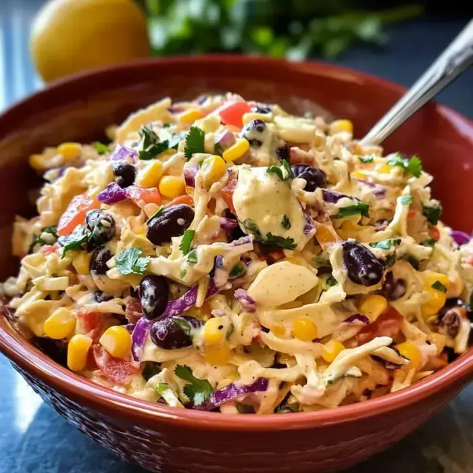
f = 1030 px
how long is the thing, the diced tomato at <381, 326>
1.5cm.

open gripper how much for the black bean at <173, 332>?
0.8cm.

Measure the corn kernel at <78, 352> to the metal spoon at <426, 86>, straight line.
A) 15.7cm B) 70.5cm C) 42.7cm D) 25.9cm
A

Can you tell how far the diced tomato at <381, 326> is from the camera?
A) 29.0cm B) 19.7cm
A

